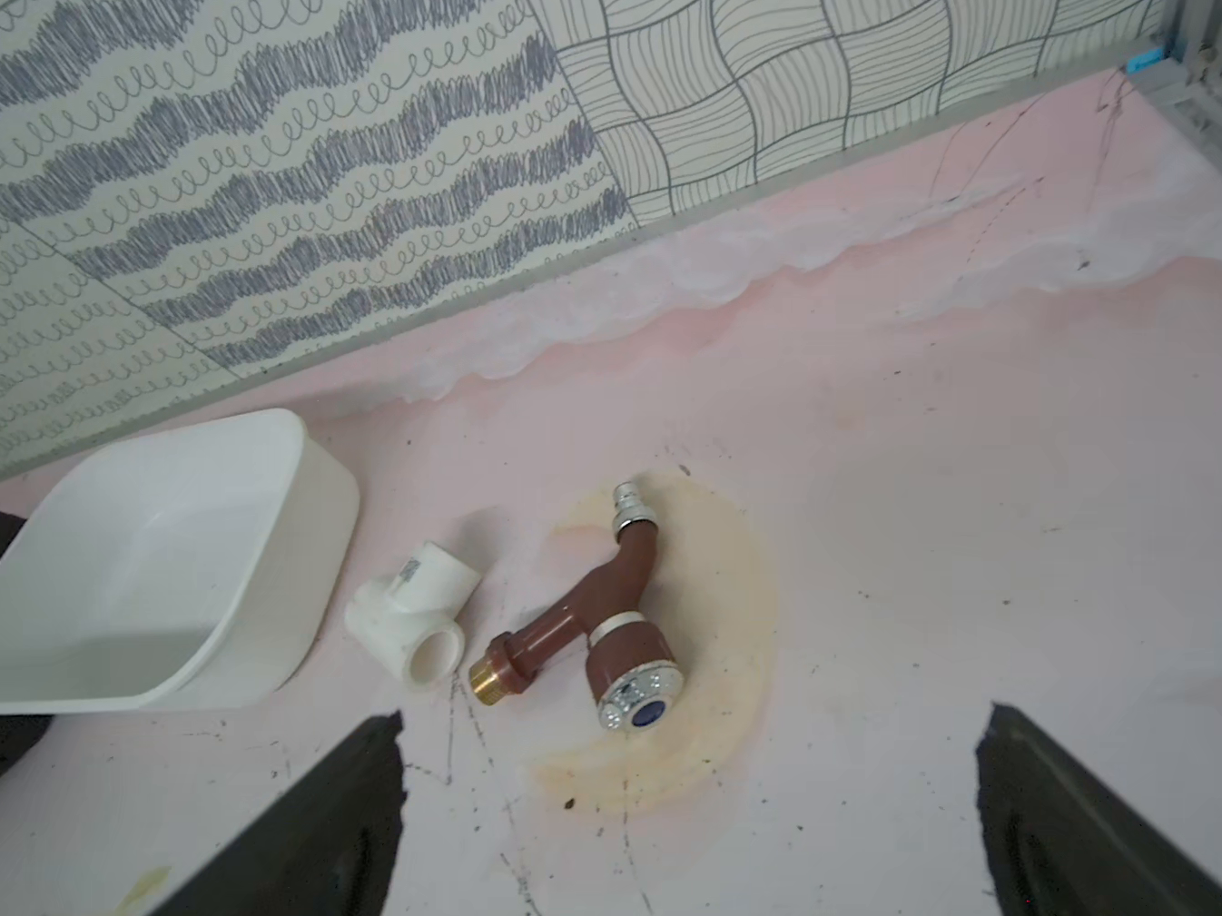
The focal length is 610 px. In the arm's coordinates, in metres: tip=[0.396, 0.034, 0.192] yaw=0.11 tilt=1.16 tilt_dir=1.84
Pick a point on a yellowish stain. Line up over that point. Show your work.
Yellowish stain: at (724, 618)
Spot straight below the gripper: (847, 842)
Error right in the image ~ -0.044 m
Error up in the image ~ 0.080 m
Image right, in the arm's axes = (cos(yaw), sin(yaw)) = (cos(0.11), sin(0.11)) = (0.994, 0.110)
Image up, in the arm's axes = (-sin(yaw), cos(yaw)) = (-0.110, 0.994)
Move = error right * image right + error up * image up = -0.044 * (0.994, 0.110) + 0.080 * (-0.110, 0.994) = (-0.053, 0.075) m
New position = tip + move = (0.396, 0.034) + (-0.053, 0.075) = (0.343, 0.109) m
Length of the move = sqrt((-0.053)**2 + 0.075**2) = 0.092 m
Lined up already (within 0.02 m)? 0.092 >= 0.02, so no
